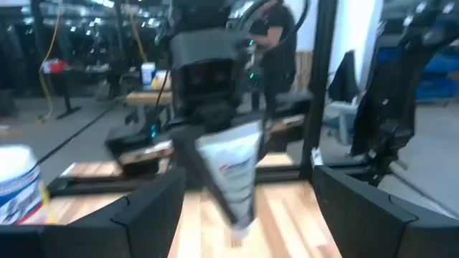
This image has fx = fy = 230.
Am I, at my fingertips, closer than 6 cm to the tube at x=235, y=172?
Yes.
